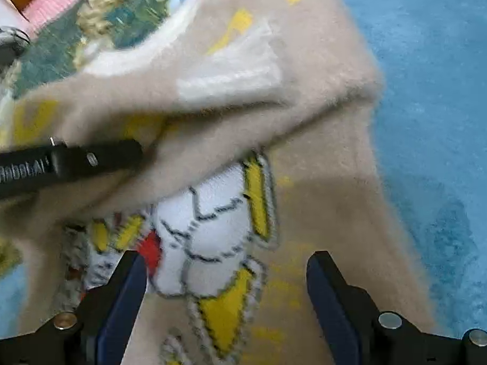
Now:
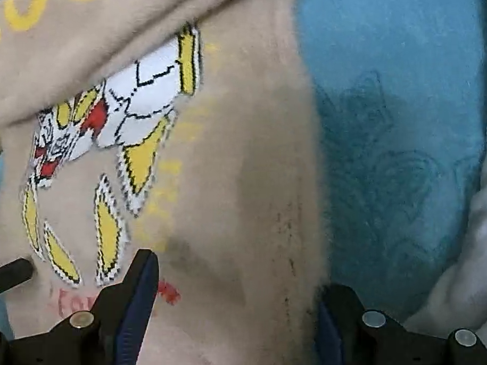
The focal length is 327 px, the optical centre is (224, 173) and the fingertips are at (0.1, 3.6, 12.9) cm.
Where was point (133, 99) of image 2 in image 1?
[194, 236]
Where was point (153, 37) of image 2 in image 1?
[209, 162]
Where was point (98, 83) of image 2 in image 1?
[143, 208]
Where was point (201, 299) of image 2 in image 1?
out of view
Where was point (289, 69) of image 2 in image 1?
[375, 208]
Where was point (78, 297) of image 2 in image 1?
out of view
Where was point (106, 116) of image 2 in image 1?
[160, 251]
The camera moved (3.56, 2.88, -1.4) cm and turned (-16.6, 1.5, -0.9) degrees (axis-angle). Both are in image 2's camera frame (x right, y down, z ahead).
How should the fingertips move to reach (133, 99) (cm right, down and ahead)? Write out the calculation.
Match in image 1: (194, 236)
Lens distortion: small
With the camera's turn undone = (194, 236) rotated by (16.6, -1.5, 0.9) degrees = (186, 140)
Disparity in x = 186 - 133 = 53 px
Pixels from centre = 186 - 224 = -38 px
Depth = (focal length · move right - pixels from centre · move ahead) / disparity = (327 · 3.56 - (-38) · (-1.4)) / 53 = (1164.12 - 53.2) / 53 = 1110.92 / 53 = 21.0 cm
Right of the camera ≈ -6.0 cm
Down from the camera ≈ -4.9 cm
From the fingertips = (right, down, depth) - fingertips = (-6.0, -4.9, 21.0) - (0.1, 3.6, 12.9) = (-6.1, -8.5, 8.1) cm
Would the fingertips close on that exact spot? no
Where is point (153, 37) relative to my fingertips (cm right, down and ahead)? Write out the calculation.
Match in image 1: (209, 162)
Lens distortion: too large to triangulate
Depth ≈ 18.9 cm
Right of the camera ≈ -4.4 cm
Down from the camera ≈ -8.5 cm
From the fingertips = (right, down, depth) - fingertips = (-4.4, -8.5, 18.9) - (0.1, 3.6, 12.9) = (-4.5, -12.1, 6.0) cm
Would the fingertips close on that exact spot? no
